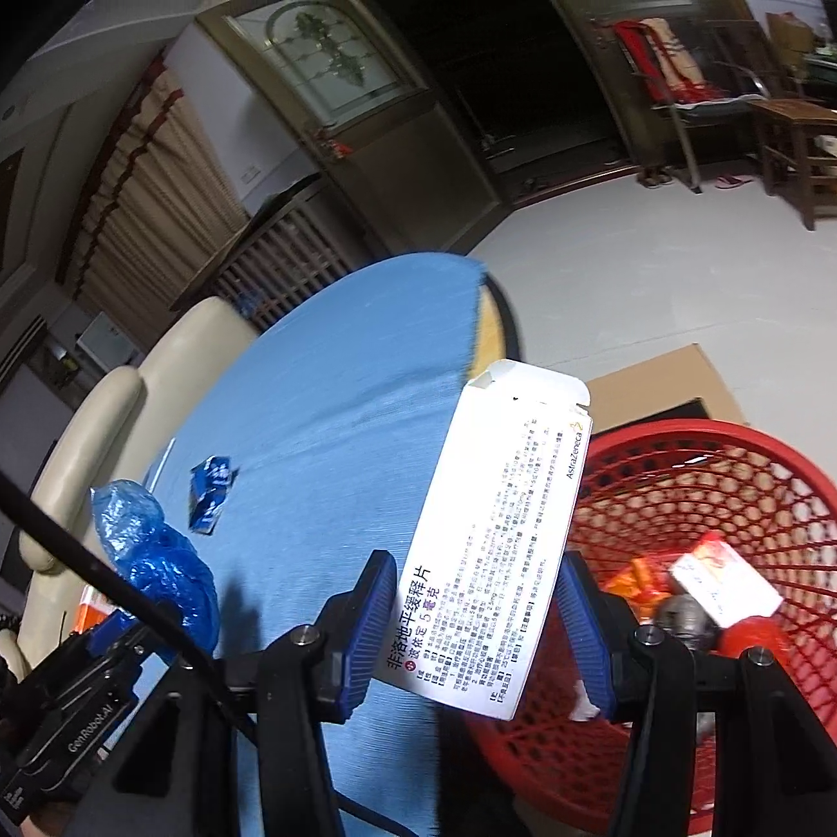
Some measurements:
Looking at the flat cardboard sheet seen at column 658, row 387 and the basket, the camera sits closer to the basket.
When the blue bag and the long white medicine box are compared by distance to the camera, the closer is the long white medicine box.
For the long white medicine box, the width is four centimetres.
